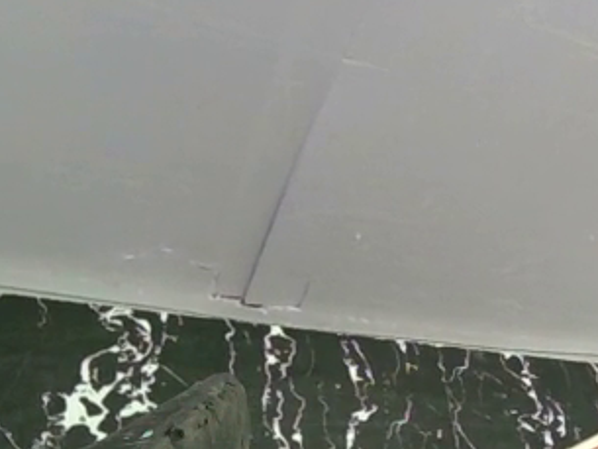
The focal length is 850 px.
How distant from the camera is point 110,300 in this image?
64.8cm

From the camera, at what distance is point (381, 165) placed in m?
0.593

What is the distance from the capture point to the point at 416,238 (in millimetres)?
642

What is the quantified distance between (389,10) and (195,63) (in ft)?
0.390

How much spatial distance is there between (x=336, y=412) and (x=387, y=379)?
58mm

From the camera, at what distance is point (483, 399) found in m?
0.674

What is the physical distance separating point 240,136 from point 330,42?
3.49 inches

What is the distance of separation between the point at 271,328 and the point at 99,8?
0.891 ft

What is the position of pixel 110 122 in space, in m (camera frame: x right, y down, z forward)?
(-0.111, -0.061, 0.556)

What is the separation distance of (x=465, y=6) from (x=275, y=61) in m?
0.119

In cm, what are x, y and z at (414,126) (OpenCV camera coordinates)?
(7.9, -6.5, 57.1)

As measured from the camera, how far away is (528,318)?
28.55 inches

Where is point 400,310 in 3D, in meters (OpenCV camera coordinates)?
(0.086, 0.071, 0.699)

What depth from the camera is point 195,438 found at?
0.122 m

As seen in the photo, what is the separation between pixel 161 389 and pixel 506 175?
28.6 centimetres

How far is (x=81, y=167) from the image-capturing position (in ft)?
1.899

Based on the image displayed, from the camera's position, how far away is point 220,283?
2.166 feet

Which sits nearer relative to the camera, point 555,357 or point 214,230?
point 214,230

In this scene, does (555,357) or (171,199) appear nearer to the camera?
(171,199)

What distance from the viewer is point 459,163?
0.596 metres
